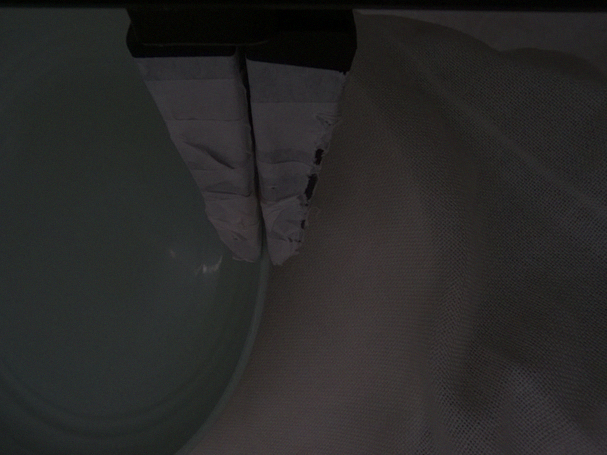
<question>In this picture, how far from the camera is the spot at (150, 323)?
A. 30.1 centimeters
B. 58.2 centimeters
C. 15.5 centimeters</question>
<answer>C.</answer>
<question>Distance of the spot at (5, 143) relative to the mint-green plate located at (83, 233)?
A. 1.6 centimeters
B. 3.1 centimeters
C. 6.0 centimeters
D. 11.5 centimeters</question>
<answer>C.</answer>
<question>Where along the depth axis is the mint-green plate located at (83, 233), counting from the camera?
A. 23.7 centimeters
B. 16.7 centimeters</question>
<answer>B.</answer>
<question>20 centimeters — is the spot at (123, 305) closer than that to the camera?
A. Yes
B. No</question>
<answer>A.</answer>
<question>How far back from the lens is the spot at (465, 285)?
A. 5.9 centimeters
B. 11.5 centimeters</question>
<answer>B.</answer>
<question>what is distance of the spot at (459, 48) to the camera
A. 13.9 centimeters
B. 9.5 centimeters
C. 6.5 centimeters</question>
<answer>A.</answer>
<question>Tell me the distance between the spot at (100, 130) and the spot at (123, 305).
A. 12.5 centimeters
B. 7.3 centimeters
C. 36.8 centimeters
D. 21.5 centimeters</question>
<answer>B.</answer>
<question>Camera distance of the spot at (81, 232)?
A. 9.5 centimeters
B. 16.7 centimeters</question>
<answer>B.</answer>
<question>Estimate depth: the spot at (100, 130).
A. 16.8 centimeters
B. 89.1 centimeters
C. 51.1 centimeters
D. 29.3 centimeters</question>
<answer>A.</answer>
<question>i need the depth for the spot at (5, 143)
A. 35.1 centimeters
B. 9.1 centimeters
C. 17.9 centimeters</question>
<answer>C.</answer>
